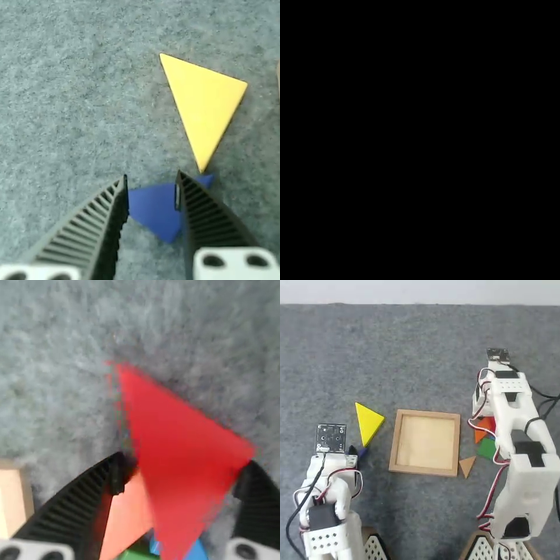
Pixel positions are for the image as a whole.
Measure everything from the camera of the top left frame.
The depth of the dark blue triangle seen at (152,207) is 14 centimetres.
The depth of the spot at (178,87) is 17 centimetres.
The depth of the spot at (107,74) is 19 centimetres.
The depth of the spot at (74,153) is 17 centimetres.
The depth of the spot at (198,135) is 15 centimetres.
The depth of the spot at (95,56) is 20 centimetres.
